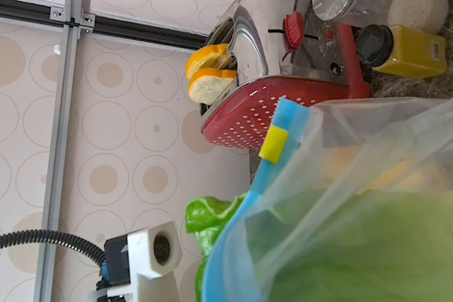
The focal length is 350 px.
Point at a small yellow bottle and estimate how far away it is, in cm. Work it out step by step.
Location: (400, 50)
Edges: (355, 43), (445, 58)
Apparent size = √((445 − 355)² + (58 − 43)²) = 91 px
True size ≈ 10.7 cm
Distance from the camera = focal length × true size / apparent size = 350 × 10.7 / 91 = 41.2 cm
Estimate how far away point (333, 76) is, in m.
0.498
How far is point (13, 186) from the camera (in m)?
0.688
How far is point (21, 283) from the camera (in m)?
0.657
